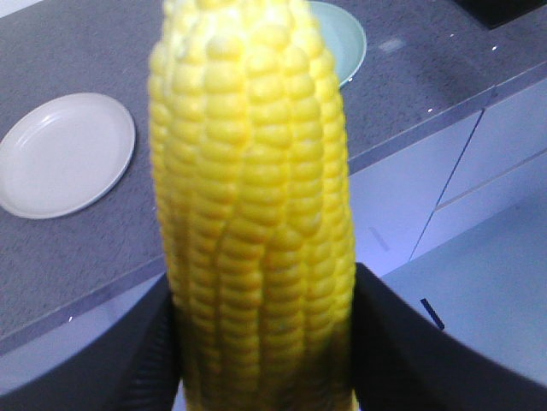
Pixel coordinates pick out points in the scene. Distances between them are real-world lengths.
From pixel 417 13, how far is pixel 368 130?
0.771 ft

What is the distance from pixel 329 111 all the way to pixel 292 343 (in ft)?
0.150

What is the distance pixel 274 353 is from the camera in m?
0.093

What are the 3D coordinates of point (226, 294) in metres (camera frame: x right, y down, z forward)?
(-0.008, 0.023, 0.089)

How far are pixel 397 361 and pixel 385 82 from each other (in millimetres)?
553

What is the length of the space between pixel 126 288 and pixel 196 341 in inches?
17.69

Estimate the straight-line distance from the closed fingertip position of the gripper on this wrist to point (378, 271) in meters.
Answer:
1.060

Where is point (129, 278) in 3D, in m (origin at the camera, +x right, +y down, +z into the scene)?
(-0.161, 0.110, 0.498)

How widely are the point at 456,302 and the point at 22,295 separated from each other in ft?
3.663

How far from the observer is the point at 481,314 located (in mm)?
1182

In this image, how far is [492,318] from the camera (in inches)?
46.11

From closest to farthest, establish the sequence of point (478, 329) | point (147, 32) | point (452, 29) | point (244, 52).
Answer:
1. point (244, 52)
2. point (452, 29)
3. point (147, 32)
4. point (478, 329)

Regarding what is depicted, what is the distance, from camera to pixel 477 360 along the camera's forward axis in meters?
0.074

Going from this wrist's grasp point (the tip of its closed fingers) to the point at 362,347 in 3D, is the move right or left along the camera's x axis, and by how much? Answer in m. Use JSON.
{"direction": "right", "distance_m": 0.022}

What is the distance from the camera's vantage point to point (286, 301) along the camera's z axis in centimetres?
9.0

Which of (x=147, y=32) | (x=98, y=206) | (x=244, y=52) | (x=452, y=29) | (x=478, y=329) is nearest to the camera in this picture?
(x=244, y=52)

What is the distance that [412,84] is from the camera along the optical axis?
0.576 meters

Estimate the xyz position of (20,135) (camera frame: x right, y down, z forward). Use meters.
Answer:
(-0.342, -0.070, 0.589)

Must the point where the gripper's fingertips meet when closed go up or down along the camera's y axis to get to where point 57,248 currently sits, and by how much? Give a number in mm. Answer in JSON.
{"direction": "down", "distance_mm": 46}

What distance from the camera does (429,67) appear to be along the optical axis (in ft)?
1.932

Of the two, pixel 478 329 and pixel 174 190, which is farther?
pixel 478 329

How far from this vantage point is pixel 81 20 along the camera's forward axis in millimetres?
730

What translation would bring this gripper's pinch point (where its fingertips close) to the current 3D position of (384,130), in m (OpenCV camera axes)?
(0.152, -0.101, 0.423)

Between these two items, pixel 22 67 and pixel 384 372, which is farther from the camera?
pixel 22 67

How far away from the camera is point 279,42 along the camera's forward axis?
80 mm

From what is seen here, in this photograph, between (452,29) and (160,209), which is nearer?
(160,209)

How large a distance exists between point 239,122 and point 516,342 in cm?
132.3
